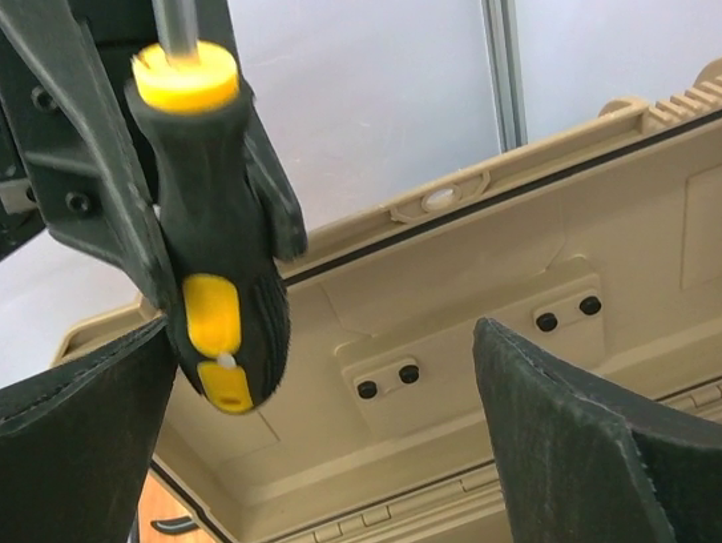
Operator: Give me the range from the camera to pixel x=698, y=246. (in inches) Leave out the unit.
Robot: 13.5
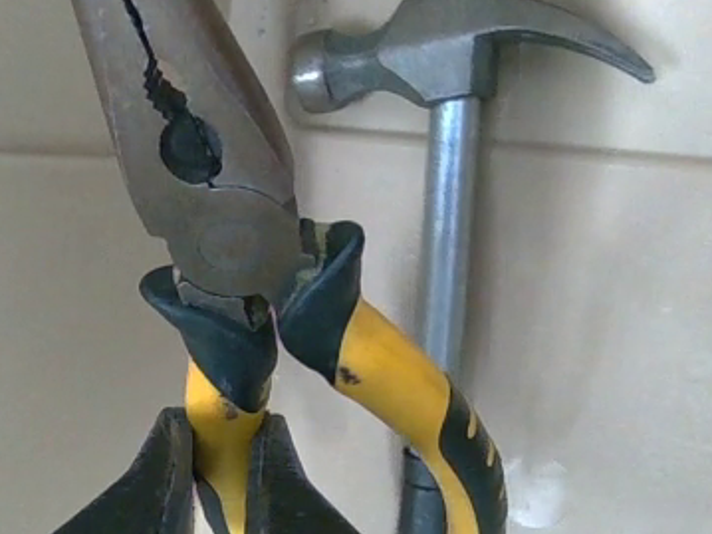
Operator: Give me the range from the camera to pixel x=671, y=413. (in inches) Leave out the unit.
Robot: 7.3
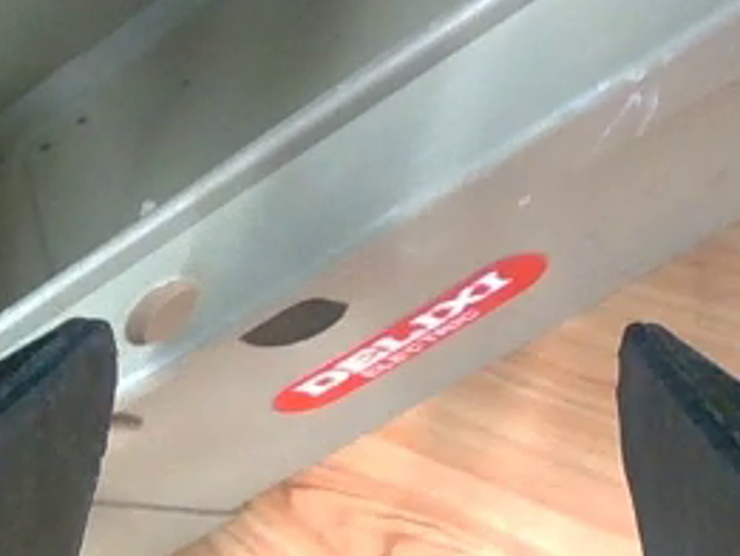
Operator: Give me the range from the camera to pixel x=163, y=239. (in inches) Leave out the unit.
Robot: 6.9
